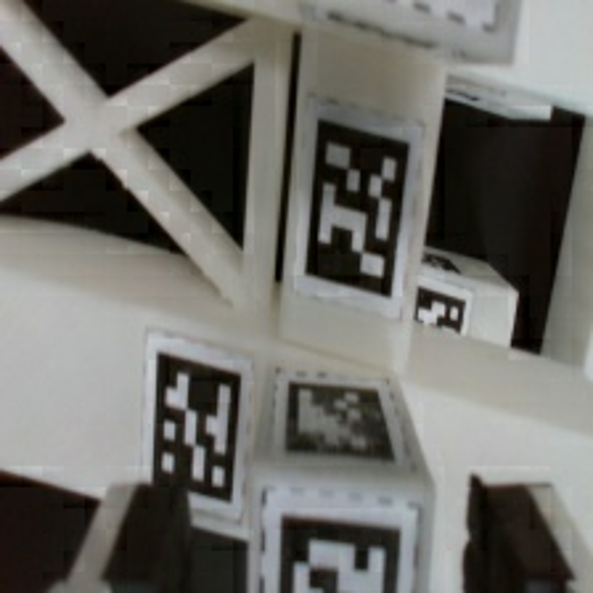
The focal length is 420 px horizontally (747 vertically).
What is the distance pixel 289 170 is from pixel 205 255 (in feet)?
0.291

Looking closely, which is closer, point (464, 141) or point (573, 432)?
point (573, 432)

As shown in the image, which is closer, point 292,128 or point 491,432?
point 491,432

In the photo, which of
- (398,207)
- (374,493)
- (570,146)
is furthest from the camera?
(570,146)

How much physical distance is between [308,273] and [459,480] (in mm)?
47

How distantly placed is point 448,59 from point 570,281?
12.5 centimetres

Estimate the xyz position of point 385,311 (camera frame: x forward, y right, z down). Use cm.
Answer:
(9.7, 2.0, 0.3)

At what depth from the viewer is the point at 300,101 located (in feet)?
0.296

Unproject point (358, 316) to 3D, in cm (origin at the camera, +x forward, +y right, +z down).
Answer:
(9.7, 1.4, 0.3)

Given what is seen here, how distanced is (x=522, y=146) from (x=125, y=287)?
6.56 inches

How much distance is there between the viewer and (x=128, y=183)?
0.103 metres

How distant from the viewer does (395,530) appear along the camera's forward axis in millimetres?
70

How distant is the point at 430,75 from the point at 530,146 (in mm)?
122

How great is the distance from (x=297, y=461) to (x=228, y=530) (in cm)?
4.2

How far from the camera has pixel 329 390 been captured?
9.2 cm

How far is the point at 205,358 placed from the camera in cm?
10.0

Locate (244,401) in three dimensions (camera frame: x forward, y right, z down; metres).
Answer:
(0.101, -0.014, 0.015)

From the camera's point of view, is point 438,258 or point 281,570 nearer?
point 281,570

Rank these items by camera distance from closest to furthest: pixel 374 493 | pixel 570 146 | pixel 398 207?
pixel 374 493 → pixel 398 207 → pixel 570 146

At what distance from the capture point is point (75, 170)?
19.3 centimetres

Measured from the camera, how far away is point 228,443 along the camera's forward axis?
0.103 meters

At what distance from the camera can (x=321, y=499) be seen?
0.230ft

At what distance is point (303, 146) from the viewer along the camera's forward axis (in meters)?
0.092
